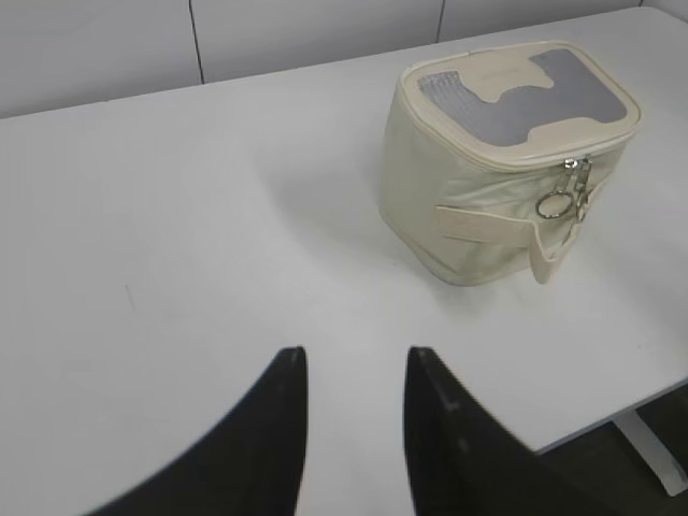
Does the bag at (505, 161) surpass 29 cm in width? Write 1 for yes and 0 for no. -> 0
